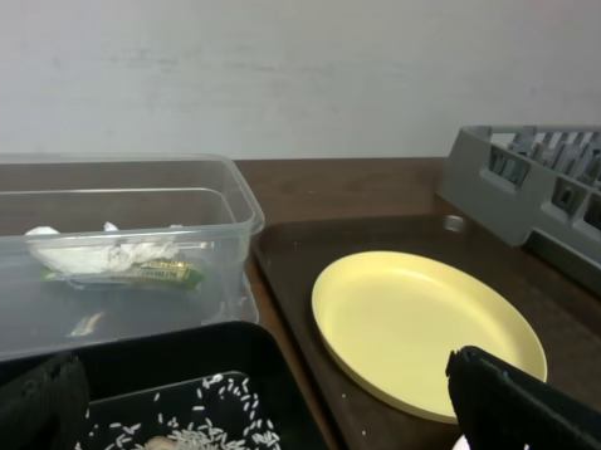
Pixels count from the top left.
The gap from the gripper tips to the pale-yellow plate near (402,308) is around 0.303 m.
